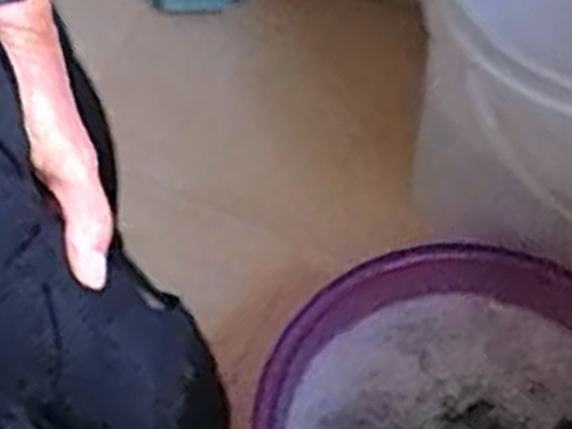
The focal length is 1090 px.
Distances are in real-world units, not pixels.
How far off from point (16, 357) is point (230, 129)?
2.573 ft

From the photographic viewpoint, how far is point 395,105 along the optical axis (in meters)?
1.169

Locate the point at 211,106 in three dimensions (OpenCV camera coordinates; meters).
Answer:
(-0.084, -0.122, 1.251)

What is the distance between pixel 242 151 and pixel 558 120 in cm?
47.2

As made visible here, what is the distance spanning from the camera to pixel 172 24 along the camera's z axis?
1261 mm

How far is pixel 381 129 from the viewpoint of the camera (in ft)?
3.850

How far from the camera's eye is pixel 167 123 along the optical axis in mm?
1249

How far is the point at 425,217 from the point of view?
1.099 meters

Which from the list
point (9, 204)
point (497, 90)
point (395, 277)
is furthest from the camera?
point (395, 277)

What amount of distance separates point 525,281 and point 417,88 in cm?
25.7

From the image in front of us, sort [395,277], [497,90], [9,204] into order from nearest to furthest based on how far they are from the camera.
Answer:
[9,204] → [497,90] → [395,277]

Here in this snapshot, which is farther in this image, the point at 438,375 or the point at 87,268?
the point at 438,375

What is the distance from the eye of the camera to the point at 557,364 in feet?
3.211

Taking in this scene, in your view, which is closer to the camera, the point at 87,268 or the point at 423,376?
the point at 87,268

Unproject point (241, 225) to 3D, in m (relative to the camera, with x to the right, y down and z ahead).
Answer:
(-0.049, 0.012, 1.197)

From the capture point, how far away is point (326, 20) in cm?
123.1

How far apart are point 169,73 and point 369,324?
0.424 metres

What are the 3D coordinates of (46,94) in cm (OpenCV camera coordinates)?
(-10.7, -5.4, 49.2)

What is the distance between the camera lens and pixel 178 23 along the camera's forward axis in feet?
4.160

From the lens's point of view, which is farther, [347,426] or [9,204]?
[347,426]

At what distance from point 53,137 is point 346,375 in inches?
21.22

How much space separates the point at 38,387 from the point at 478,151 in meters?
0.528

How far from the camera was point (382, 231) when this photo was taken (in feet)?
3.708
